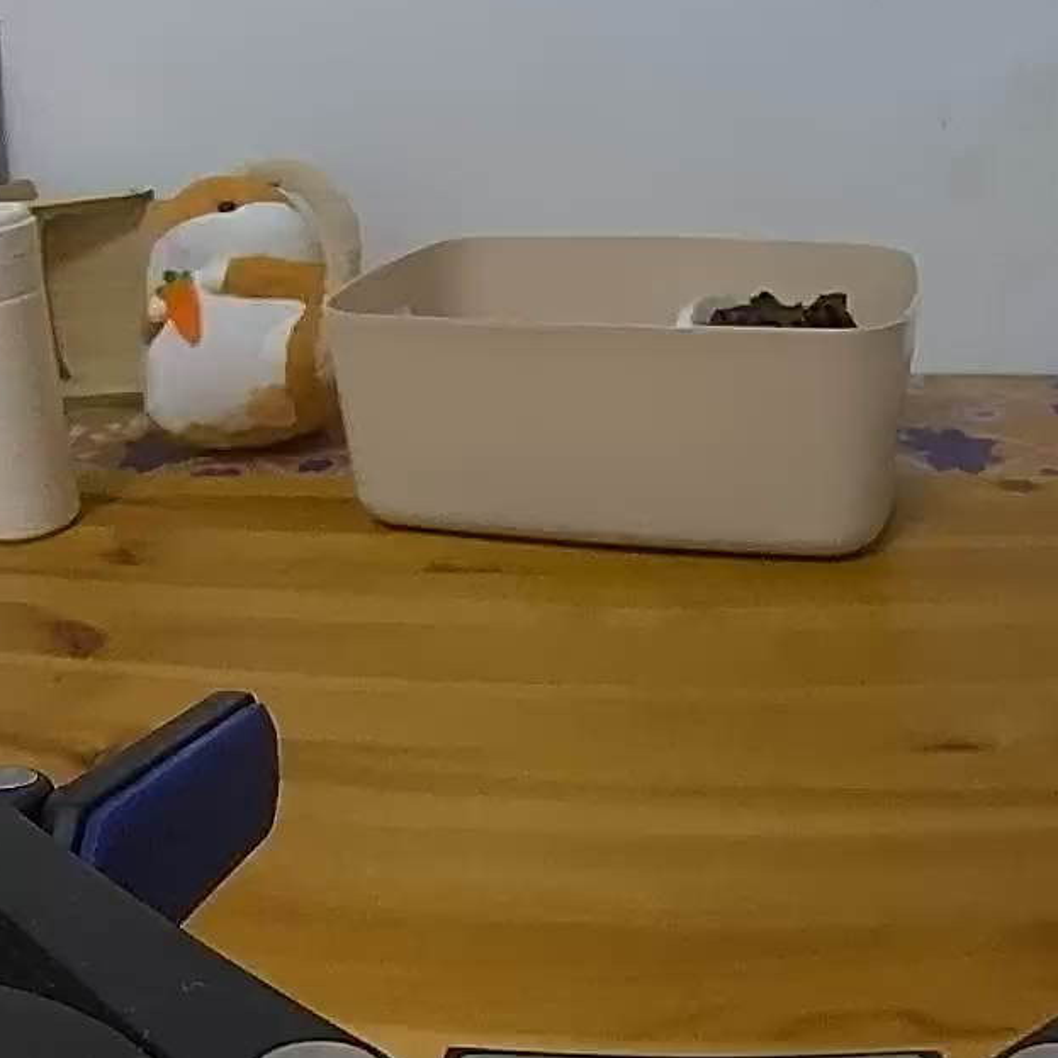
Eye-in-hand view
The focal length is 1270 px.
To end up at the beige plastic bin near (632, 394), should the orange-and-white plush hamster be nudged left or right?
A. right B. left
A. right

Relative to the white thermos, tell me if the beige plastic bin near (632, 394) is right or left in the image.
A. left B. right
B. right

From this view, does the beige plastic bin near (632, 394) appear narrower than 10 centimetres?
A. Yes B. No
B. No

